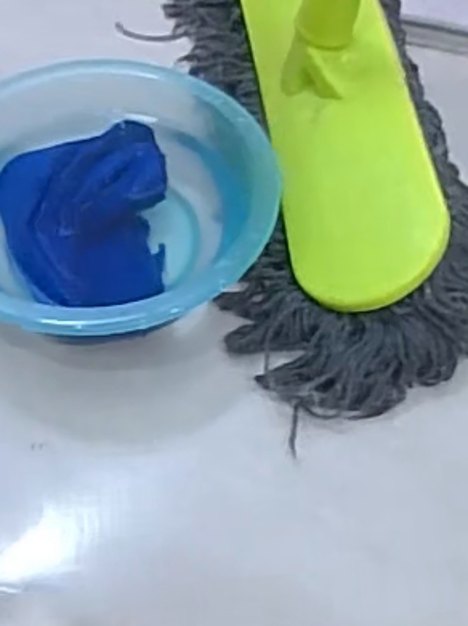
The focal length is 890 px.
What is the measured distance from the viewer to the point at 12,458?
46.7 centimetres

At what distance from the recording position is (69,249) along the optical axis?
49.2 centimetres

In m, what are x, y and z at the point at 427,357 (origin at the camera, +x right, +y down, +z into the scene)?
(0.105, 0.024, 0.484)

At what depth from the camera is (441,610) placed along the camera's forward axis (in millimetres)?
422

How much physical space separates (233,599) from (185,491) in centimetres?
5.9

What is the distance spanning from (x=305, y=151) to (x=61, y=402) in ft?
0.685

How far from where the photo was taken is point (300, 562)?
43.8 centimetres

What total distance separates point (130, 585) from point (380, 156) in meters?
0.269

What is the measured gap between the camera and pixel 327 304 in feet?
1.621

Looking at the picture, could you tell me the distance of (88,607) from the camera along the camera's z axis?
0.425 metres

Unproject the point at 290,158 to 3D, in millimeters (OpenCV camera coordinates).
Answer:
(35, -96, 552)

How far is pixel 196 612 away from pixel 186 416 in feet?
0.342

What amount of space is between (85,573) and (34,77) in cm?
28.9

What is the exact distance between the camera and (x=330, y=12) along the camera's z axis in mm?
532

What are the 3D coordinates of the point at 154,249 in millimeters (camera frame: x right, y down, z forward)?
(-46, -37, 516)

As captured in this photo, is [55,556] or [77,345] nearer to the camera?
[55,556]

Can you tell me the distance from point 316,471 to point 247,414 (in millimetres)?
49

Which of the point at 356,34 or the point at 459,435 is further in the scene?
the point at 356,34

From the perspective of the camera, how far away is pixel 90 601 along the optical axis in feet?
1.400

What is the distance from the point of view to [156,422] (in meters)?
0.482
